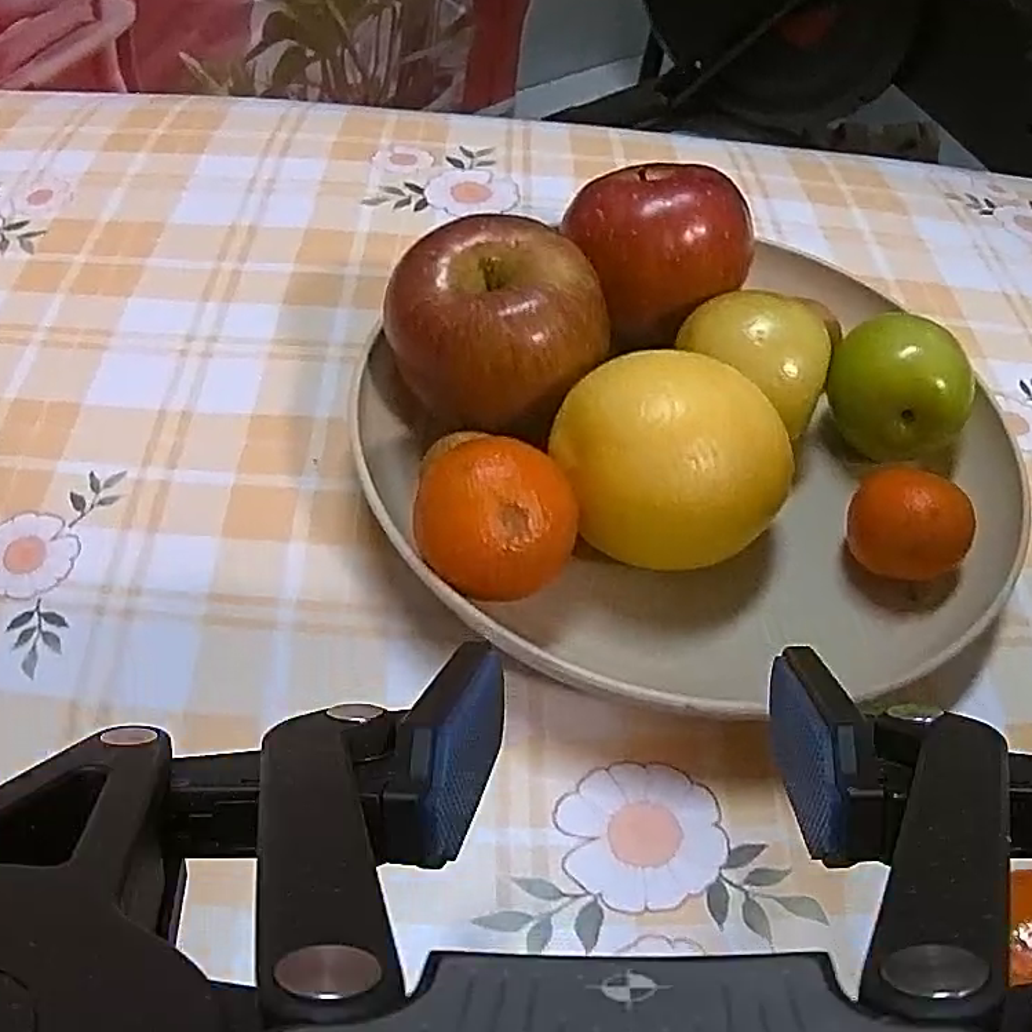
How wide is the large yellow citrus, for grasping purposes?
I'd say 55 mm.

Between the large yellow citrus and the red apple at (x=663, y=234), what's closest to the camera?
That would be the large yellow citrus.

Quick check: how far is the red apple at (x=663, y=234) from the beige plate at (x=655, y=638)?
Just about 119 mm.

